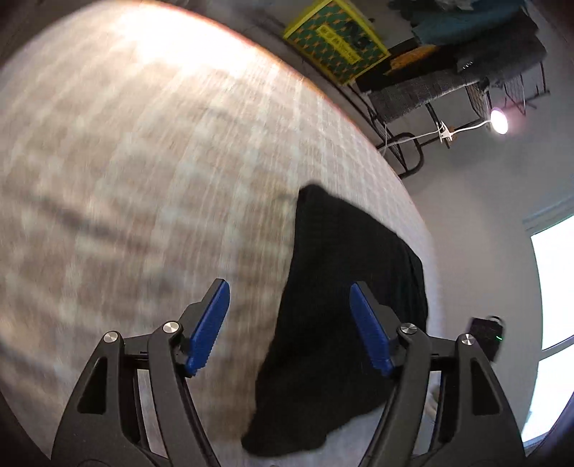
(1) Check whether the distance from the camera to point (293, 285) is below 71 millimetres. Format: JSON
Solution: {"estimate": false}
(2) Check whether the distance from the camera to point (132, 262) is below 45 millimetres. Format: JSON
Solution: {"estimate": false}
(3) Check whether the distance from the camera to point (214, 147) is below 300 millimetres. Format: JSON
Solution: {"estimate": true}
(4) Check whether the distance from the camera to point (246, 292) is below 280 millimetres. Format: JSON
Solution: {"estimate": true}
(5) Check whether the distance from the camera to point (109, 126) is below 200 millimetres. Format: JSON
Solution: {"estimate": true}
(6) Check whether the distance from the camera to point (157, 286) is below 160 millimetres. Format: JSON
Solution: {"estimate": true}
